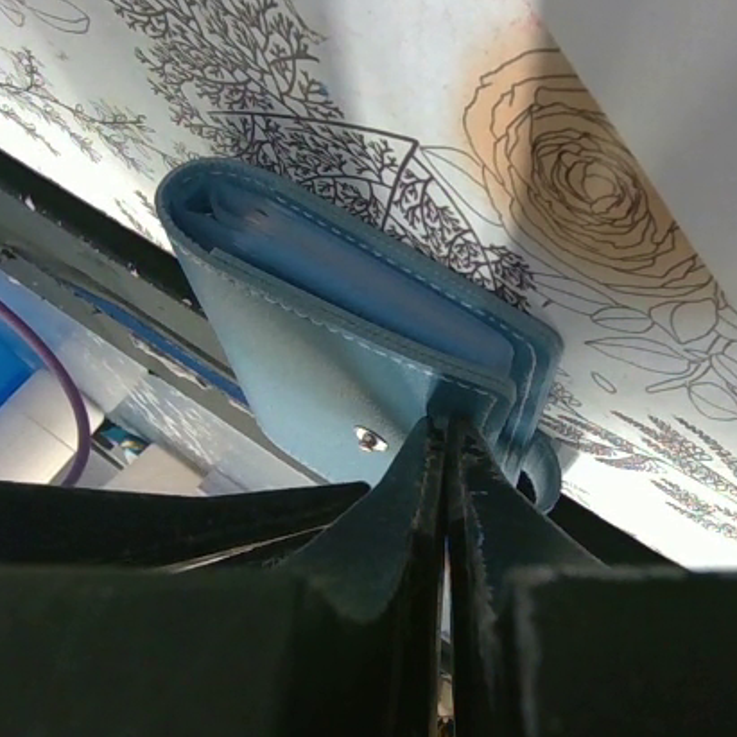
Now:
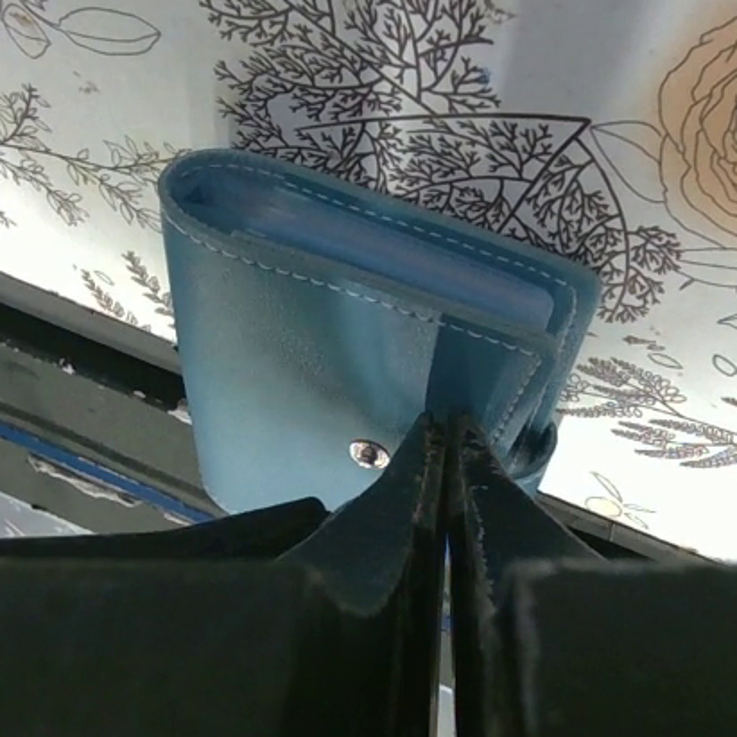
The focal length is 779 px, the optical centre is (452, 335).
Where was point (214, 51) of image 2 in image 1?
[129, 38]
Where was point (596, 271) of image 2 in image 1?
[476, 282]
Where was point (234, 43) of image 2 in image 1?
[139, 34]
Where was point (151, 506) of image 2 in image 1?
[219, 391]
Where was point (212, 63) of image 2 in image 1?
[132, 48]
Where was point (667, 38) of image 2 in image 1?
[453, 76]
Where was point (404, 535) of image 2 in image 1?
on the gripper
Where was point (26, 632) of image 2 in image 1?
on the gripper
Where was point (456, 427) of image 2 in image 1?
on the gripper
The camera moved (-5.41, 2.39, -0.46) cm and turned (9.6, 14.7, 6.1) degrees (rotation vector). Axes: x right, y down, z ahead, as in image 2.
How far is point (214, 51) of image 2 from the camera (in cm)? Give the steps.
Match in image 1: (129, 38)
Lens distortion: small
With the camera's turn undone = (129, 38) rotated by (-9.6, -14.7, -6.1) degrees = (-143, 196)
Disparity in x = -143 - 214 = -357 px
Pixels from centre = -143 - 452 = -595 px
Depth = (focal length × move right - pixels from centre × move ahead) / disparity = (779 × (-5.41) - (-595) × (-0.46)) / (-357) = (-4214.39 - 273.7) / (-357) = -4488.09 / (-357) = 12.6 cm
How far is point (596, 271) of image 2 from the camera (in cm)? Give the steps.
Match in image 1: (476, 282)
Lens distortion: small
With the camera's turn undone = (476, 282) rotated by (-9.6, -14.7, -6.1) degrees = (274, 422)
Disparity in x = 274 - 596 = -322 px
Pixels from centre = 274 - 452 = -178 px
Depth = (focal length × move right - pixels from centre × move ahead) / disparity = (779 × (-5.41) - (-178) × (-0.46)) / (-322) = (-4214.39 - 81.88) / (-322) = -4296.27 / (-322) = 13.3 cm
